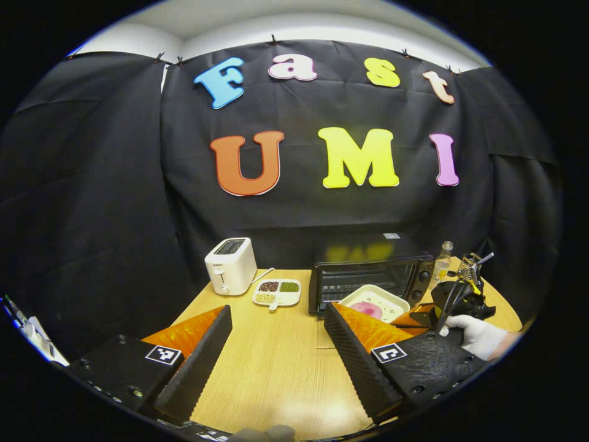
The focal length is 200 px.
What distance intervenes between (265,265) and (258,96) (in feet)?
2.68

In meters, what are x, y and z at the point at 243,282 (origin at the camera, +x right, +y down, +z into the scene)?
(-0.154, 0.214, 0.556)

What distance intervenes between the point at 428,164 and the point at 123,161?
1195 millimetres

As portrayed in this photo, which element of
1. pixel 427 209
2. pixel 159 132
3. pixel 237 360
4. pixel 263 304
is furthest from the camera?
pixel 427 209

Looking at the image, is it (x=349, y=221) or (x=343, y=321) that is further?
(x=349, y=221)

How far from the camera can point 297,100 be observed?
66.1cm

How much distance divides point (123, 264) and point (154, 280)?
0.535 feet

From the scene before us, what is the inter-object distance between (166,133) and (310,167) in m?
0.62

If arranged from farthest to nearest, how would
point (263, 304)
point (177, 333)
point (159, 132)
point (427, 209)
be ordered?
point (427, 209) → point (159, 132) → point (263, 304) → point (177, 333)

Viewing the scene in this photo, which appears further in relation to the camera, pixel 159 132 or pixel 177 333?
pixel 159 132

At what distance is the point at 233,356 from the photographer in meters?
0.32

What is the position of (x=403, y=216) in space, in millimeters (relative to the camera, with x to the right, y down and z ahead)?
(464, -24, 743)

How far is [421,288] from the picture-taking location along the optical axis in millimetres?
400

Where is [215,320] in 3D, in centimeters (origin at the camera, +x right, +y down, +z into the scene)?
(-5.2, 7.7, 11.0)

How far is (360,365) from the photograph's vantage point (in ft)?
0.22

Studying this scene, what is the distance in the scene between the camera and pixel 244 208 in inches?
29.61

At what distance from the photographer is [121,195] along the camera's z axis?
1.490 feet

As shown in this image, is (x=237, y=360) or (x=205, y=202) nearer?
(x=237, y=360)

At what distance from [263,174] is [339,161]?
0.992ft

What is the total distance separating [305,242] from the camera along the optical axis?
2.538ft

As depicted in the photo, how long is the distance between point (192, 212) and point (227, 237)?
19.5 centimetres

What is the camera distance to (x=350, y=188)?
0.74 meters

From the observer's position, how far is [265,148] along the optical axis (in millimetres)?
709
